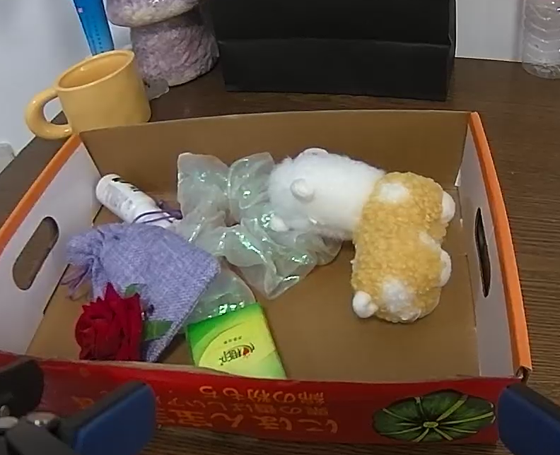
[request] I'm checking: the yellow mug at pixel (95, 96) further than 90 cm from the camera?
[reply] no
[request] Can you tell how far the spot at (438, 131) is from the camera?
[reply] 38.0 cm
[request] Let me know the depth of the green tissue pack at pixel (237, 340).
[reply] 30.3 cm
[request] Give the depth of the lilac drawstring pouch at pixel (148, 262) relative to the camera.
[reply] 33.4 cm
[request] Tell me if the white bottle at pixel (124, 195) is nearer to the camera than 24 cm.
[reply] no
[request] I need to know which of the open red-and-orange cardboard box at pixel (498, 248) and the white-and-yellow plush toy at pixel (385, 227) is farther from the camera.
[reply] the white-and-yellow plush toy
